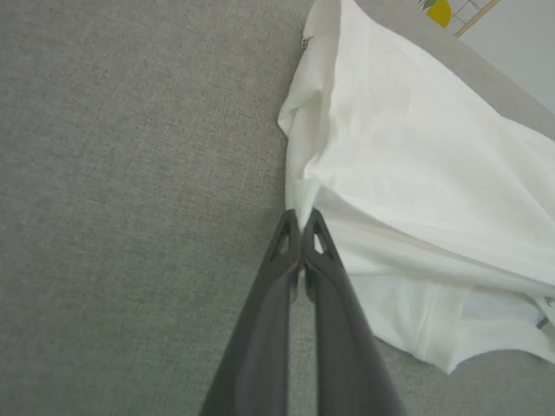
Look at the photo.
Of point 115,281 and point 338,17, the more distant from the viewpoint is point 338,17.
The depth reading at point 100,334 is twelve centimetres.
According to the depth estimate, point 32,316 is eleven centimetres from the camera.
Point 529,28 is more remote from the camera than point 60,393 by seventy-seven centimetres.
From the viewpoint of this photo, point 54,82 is fourteen centimetres away.
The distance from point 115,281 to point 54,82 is ten centimetres.
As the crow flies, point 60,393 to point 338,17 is twenty-five centimetres.
